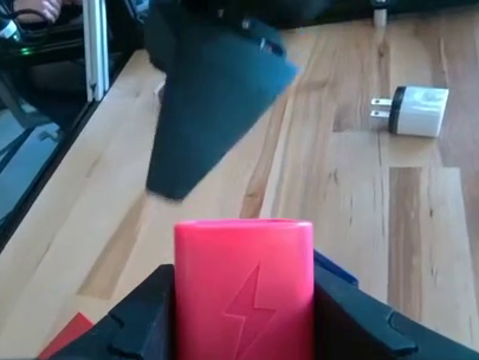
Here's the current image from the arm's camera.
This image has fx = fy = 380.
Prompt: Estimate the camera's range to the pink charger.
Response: around 84 millimetres

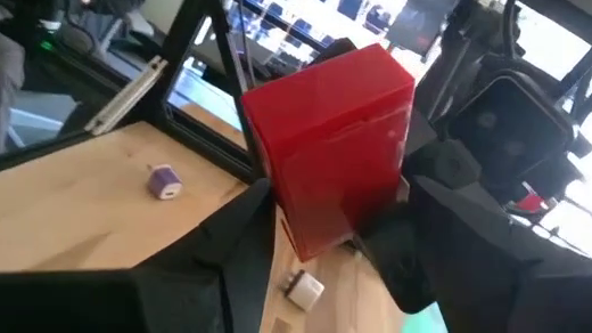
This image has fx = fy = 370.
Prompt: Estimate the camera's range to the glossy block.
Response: around 82 millimetres

